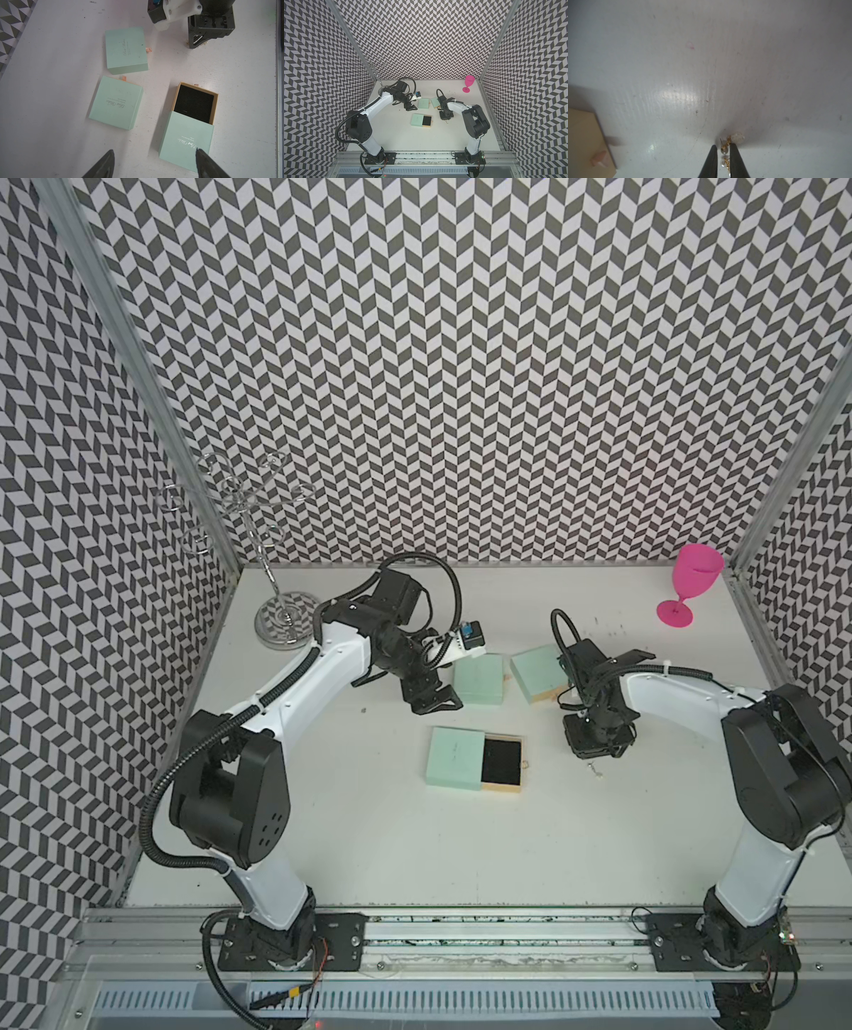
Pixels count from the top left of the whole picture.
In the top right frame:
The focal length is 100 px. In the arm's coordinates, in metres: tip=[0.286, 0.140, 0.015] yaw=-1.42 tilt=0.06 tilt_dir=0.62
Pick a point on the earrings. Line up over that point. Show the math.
Earrings: pixel (724, 150)
Going straight down, the gripper lands at: (718, 149)
Error right in the picture ≈ 0.006 m
Error up in the picture ≈ 0.000 m
Picture right, in the arm's axes = (cos(yaw), sin(yaw)) = (cos(-1.42), sin(-1.42)) = (0.150, -0.989)
Picture up, in the arm's axes = (-sin(yaw), cos(yaw)) = (0.989, 0.150)
Move = error right × picture right + error up × picture up = 0.006 × (0.150, -0.989) + 0.000 × (0.989, 0.150) = (0.001, -0.006) m
Goal = tip + move = (0.286, 0.140) + (0.001, -0.006) = (0.287, 0.134) m
Length of the move = √(0.001² + (-0.006)²) = 0.006 m
Lined up already (within 0.02 m)? 0.006 < 0.02, so yes
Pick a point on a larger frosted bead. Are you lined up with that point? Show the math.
Larger frosted bead: pixel (737, 138)
Going straight down, the gripper lands at: (718, 149)
Error right in the picture ≈ 0.017 m
Error up in the picture ≈ 0.013 m
Picture right, in the arm's axes = (cos(yaw), sin(yaw)) = (cos(-1.42), sin(-1.42)) = (0.150, -0.989)
Picture up, in the arm's axes = (-sin(yaw), cos(yaw)) = (0.989, 0.150)
Move = error right × picture right + error up × picture up = 0.017 × (0.150, -0.989) + 0.013 × (0.989, 0.150) = (0.015, -0.015) m
Goal = tip + move = (0.286, 0.140) + (0.015, -0.015) = (0.301, 0.125) m
Length of the move = √(0.015² + (-0.015)²) = 0.021 m
Lined up (within 0.02 m)? 0.021 ≥ 0.02, so no
